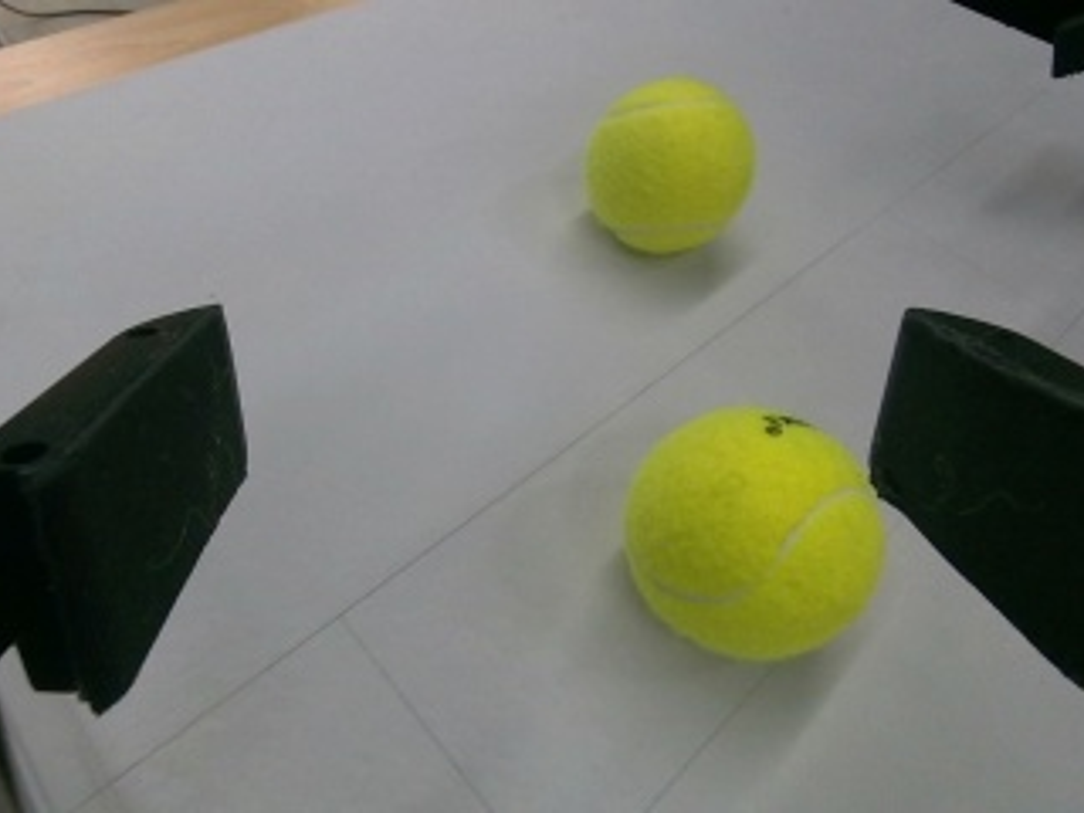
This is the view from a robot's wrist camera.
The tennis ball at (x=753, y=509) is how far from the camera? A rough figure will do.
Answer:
17 cm or so.
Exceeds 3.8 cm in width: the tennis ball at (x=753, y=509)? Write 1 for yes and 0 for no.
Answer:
1
